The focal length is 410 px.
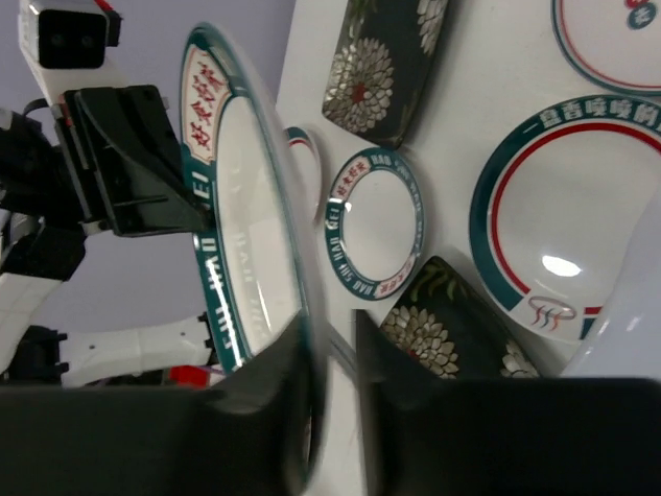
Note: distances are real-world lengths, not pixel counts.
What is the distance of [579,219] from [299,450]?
1.152 ft

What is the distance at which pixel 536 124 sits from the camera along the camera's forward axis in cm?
35.8

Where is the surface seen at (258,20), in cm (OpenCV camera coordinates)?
(-13.2, -41.7, 75.1)

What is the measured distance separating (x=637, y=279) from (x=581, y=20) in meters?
0.263

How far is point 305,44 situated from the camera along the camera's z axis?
0.703m

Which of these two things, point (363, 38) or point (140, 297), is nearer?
point (363, 38)

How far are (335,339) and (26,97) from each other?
1.989ft

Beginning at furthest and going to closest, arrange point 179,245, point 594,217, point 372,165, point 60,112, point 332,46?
1. point 179,245
2. point 332,46
3. point 372,165
4. point 594,217
5. point 60,112

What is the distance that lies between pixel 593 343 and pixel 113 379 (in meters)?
0.602

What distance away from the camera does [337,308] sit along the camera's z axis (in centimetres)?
63.8

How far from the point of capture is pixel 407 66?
19.52 inches

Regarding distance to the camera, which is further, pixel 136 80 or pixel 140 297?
pixel 140 297

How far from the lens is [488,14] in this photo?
0.415 m

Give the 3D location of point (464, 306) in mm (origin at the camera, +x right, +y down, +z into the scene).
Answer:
(141, 62, 429)

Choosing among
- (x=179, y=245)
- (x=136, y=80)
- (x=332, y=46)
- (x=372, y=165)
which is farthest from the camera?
(x=179, y=245)

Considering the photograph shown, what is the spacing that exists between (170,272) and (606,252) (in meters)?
0.815

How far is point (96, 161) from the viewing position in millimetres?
273

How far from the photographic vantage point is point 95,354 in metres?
0.547

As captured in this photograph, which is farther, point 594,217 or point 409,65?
point 409,65

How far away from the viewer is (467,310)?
425 mm

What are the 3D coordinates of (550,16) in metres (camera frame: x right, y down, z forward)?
(0.197, -0.207, 0.362)

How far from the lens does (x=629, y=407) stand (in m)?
0.033

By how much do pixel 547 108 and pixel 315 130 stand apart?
40.1cm
